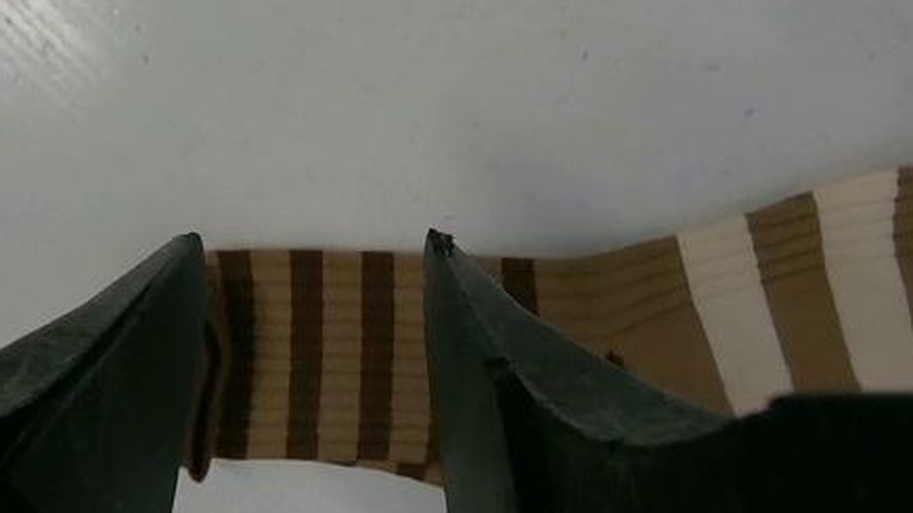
The distance separating the brown sock at (855,283) from the fingertips is 8.7 inches.
